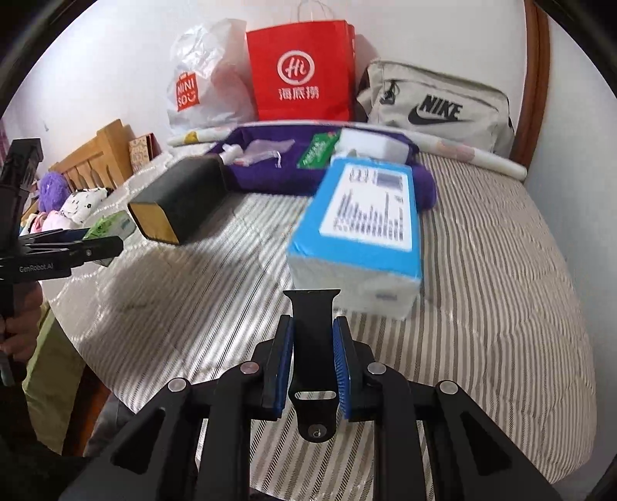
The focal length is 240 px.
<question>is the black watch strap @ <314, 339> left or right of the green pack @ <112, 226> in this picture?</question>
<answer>right</answer>
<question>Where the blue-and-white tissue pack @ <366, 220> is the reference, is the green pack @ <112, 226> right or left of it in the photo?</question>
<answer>left</answer>
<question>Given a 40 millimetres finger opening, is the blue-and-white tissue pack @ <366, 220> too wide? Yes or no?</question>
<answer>yes</answer>
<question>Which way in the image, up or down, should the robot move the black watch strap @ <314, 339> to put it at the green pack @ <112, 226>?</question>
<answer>up</answer>
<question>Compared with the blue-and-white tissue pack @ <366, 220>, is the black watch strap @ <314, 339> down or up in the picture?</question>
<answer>down</answer>
